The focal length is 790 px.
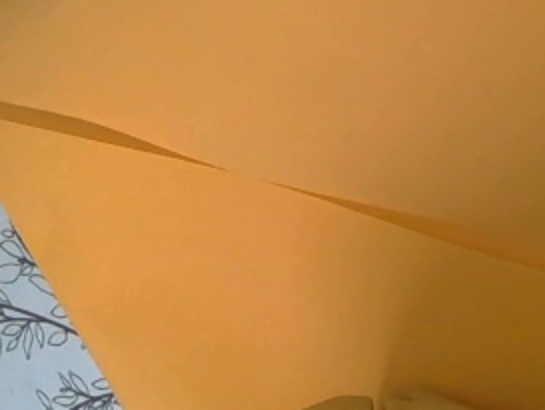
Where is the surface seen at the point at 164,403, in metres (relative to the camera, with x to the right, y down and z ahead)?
(-0.015, 0.028, 0.116)

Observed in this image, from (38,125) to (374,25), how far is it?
58 mm

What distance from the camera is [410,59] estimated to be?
0.280 ft

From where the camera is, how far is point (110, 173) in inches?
4.48

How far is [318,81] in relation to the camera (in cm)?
9.2

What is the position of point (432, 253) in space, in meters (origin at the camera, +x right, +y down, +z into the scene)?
(0.018, 0.005, 0.087)

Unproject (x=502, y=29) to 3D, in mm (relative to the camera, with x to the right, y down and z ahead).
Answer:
(24, -18, 79)

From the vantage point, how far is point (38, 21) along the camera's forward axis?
0.119m

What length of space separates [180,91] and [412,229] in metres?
0.037

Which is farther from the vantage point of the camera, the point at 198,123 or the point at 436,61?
the point at 198,123

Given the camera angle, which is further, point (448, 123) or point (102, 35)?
point (102, 35)

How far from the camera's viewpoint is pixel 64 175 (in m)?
0.119

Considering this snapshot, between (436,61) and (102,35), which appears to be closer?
(436,61)

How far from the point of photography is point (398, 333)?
92mm

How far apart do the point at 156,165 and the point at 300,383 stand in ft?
0.113

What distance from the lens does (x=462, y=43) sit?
0.082m

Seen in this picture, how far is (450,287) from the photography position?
87mm

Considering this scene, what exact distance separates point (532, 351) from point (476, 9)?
0.037 metres

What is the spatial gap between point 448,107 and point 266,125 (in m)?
0.024

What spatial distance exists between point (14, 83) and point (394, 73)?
2.52 inches

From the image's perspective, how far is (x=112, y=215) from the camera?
0.376 feet
